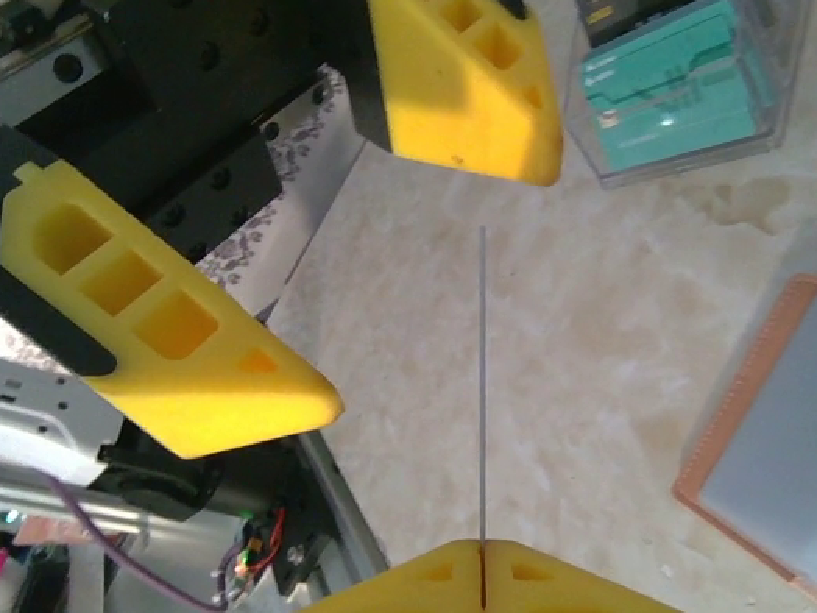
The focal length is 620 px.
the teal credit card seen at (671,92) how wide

0.06 m

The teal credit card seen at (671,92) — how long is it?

0.09 m

